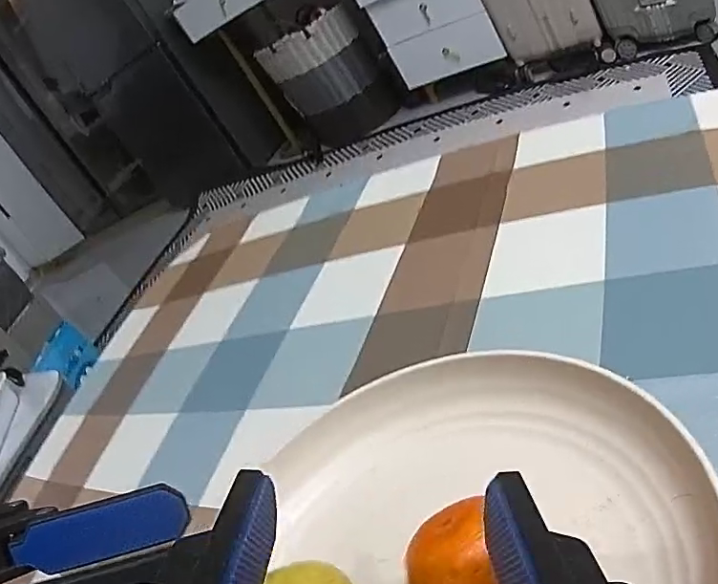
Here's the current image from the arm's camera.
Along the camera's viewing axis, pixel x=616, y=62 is 1.675m out.
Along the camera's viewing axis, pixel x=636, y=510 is 0.180m out.
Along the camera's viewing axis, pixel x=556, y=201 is 0.364m out.
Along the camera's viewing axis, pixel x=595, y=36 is 1.654m out.
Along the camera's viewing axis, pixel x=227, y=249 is 0.588m out.
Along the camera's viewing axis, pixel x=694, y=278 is 0.254m out.
